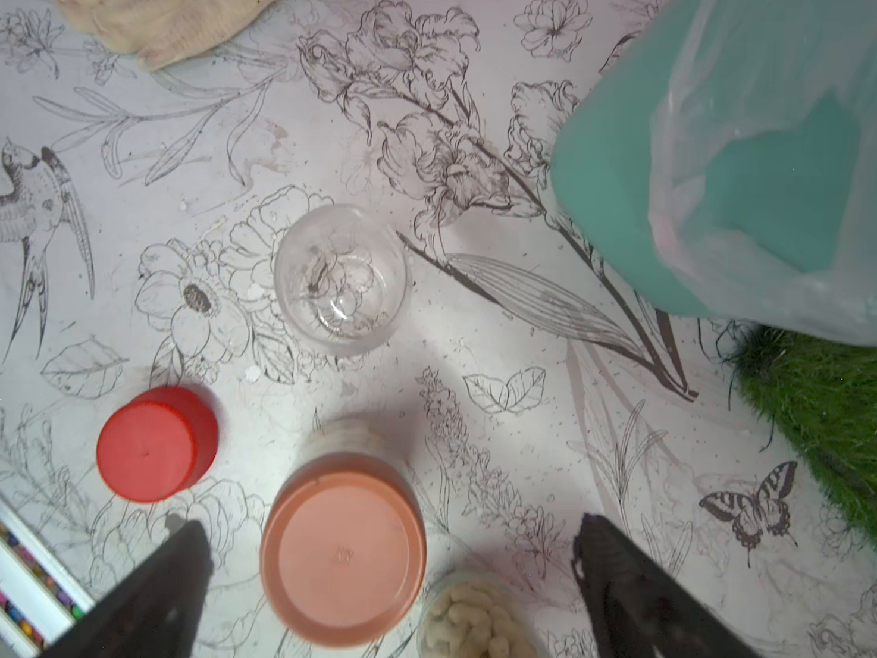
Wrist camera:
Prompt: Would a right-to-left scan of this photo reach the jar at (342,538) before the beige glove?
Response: Yes

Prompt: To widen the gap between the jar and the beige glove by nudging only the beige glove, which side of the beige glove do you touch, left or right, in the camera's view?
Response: Right

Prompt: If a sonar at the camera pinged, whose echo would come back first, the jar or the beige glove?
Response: The jar

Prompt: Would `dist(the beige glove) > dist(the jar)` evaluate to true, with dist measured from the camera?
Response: Yes

